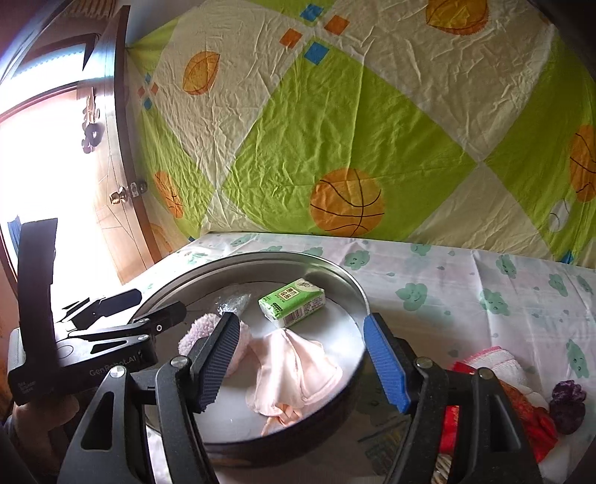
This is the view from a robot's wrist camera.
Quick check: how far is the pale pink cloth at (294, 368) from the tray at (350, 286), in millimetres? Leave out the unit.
105
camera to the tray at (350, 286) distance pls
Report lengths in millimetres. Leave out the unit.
240
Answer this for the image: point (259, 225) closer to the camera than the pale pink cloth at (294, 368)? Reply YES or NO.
NO
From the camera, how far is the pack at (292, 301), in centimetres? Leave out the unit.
25.9
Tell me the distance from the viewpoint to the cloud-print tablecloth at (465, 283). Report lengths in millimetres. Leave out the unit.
276
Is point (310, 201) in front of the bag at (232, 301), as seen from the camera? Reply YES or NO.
NO
